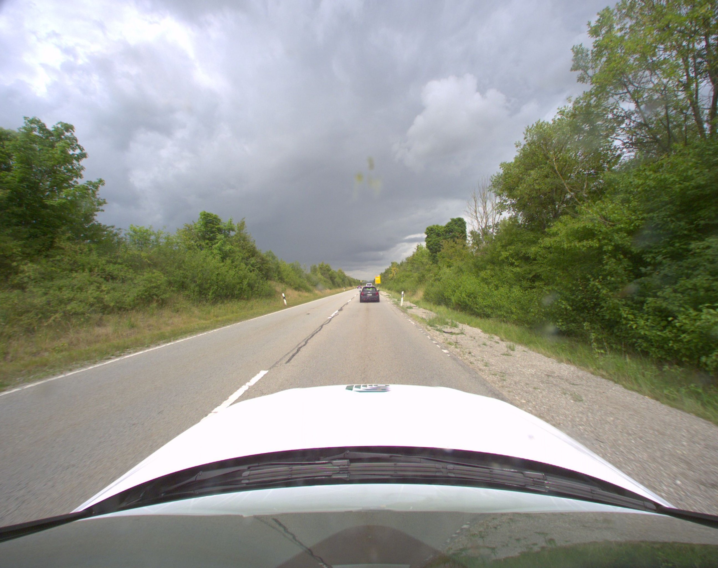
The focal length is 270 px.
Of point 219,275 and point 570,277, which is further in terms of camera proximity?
point 219,275

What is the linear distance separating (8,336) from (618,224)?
50.4 ft

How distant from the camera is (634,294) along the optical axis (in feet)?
17.6

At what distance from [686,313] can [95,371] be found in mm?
9979

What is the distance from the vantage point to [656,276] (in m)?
5.01

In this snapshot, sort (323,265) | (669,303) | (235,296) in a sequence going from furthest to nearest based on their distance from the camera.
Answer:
(323,265)
(235,296)
(669,303)

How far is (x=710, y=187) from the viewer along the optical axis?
14.9 ft

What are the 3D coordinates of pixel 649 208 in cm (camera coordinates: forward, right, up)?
(576, 612, 156)

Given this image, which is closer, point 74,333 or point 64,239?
point 74,333

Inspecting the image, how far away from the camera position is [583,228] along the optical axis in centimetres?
621

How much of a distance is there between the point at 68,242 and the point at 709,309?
19.8 metres

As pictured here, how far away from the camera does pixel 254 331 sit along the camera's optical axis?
9.16 metres

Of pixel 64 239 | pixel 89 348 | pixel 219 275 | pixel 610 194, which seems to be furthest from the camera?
pixel 219 275

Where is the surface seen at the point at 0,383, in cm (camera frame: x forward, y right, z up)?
(469, -636, -174)

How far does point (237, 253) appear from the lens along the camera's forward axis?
2206cm

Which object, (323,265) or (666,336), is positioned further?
(323,265)

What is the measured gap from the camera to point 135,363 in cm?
562

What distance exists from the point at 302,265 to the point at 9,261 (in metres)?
45.2

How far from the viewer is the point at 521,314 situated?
30.0ft

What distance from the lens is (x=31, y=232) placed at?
10.9 metres

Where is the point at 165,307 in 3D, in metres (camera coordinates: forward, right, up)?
(13.31, -9.83, -1.24)

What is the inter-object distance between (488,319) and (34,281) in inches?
654

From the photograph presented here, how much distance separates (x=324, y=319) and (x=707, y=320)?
34.8 ft
